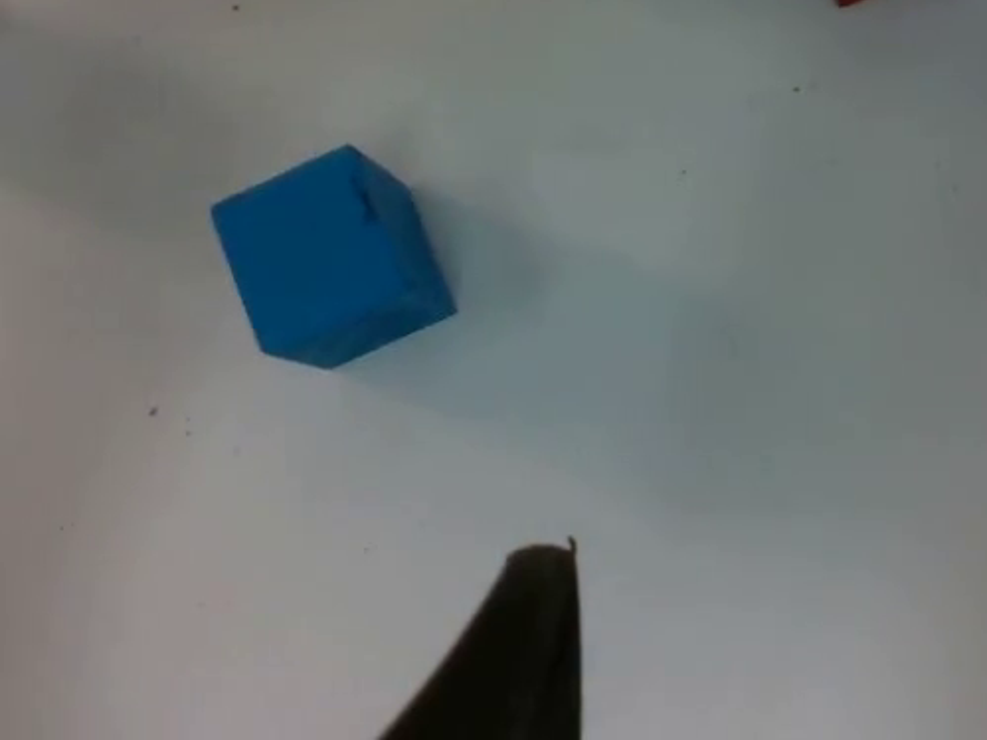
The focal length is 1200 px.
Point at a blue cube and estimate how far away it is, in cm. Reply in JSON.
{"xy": [327, 250], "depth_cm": 35.9}
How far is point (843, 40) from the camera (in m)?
0.398
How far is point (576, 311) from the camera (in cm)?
39.5
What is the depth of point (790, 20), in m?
0.402
